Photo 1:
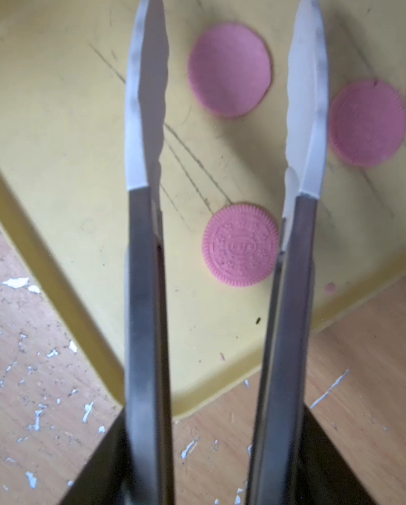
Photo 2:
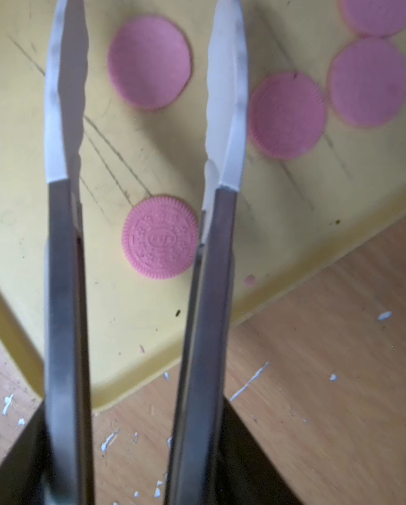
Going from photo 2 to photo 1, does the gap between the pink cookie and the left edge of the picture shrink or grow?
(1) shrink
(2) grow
(2)
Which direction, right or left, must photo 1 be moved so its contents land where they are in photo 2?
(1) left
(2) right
(1)
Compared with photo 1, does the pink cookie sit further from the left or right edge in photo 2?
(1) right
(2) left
(1)
